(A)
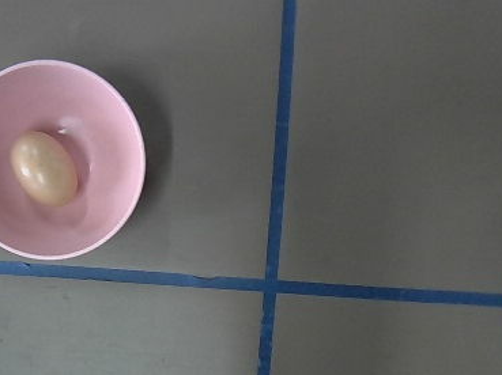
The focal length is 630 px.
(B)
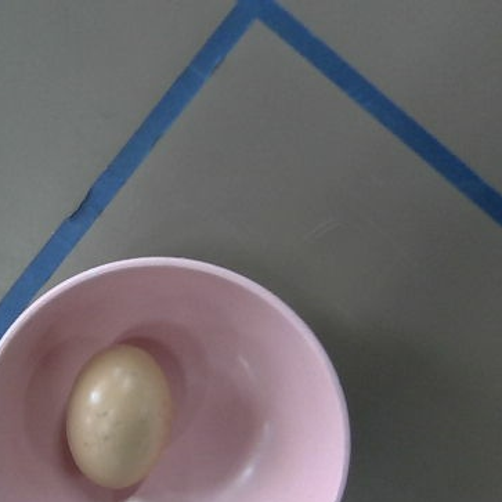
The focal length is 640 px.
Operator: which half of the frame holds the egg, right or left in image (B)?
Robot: left
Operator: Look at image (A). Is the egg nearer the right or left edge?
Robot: left
